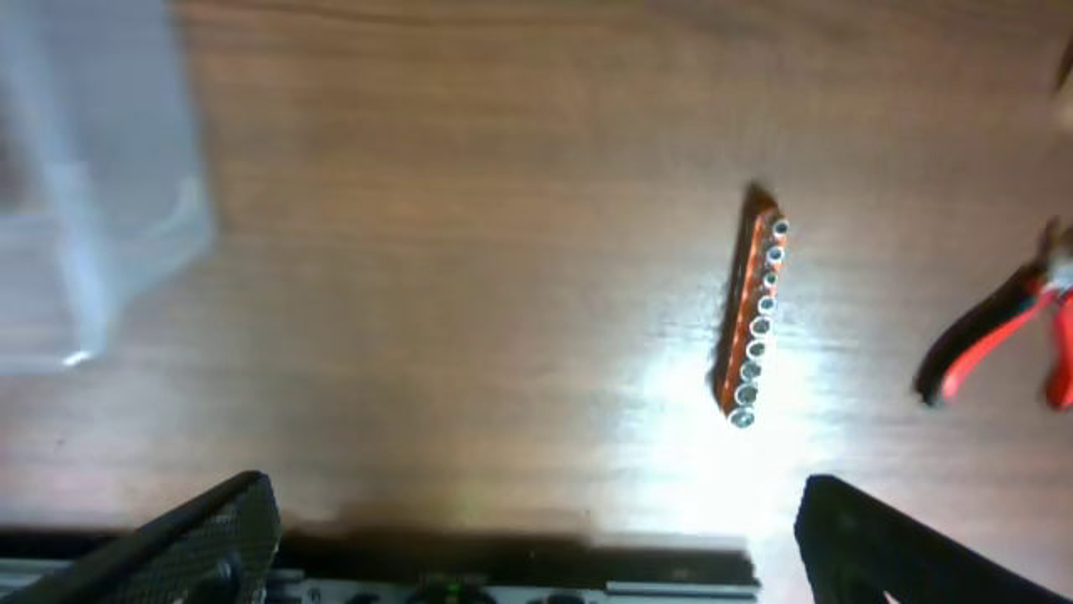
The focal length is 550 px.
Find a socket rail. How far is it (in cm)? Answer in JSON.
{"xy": [751, 312], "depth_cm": 27.8}
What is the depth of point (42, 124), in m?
0.26
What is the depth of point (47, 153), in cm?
26.3
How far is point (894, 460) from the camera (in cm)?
32.9
